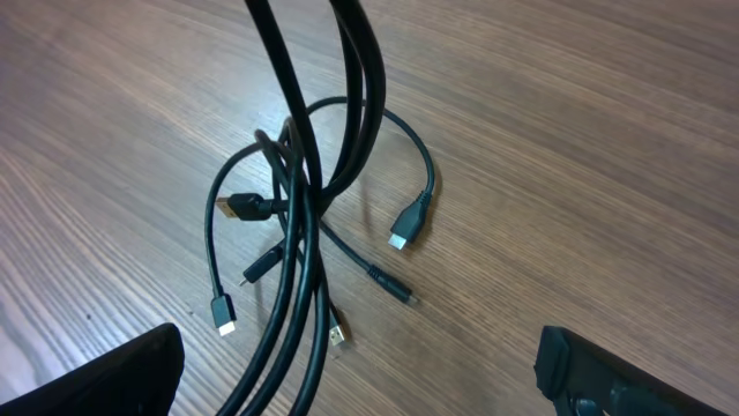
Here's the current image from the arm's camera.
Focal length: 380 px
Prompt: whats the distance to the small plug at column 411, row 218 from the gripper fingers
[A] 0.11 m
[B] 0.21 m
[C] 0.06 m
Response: [B] 0.21 m

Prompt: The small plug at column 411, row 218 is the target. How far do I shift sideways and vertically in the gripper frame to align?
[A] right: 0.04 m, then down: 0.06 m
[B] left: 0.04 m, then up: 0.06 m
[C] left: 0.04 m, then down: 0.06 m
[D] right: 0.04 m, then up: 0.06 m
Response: [A] right: 0.04 m, then down: 0.06 m

